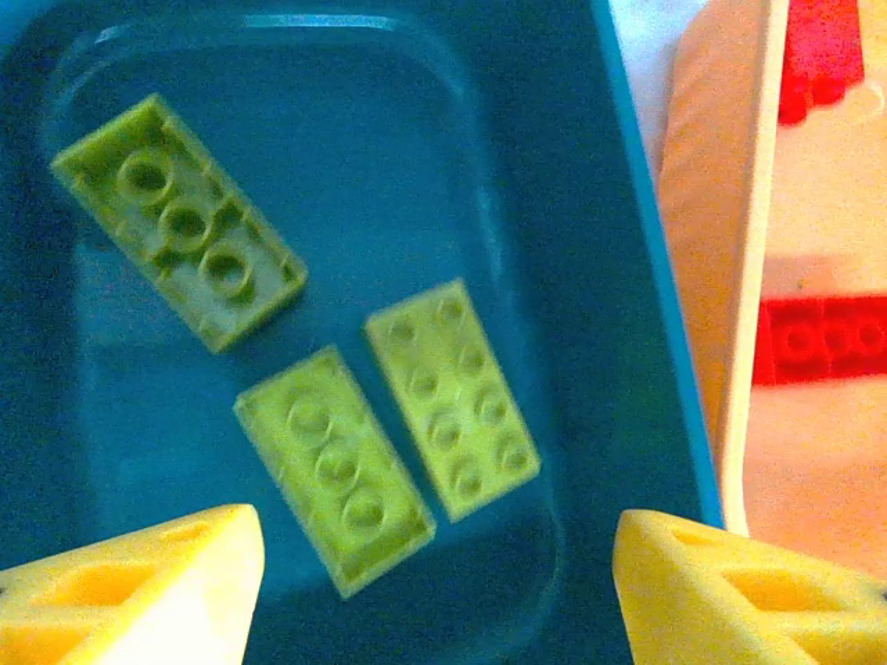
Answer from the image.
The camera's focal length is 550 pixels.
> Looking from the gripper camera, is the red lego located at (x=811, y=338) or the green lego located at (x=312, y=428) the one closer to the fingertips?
green lego
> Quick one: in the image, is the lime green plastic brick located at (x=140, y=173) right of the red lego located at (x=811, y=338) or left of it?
left
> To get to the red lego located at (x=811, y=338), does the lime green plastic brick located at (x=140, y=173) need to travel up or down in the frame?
down
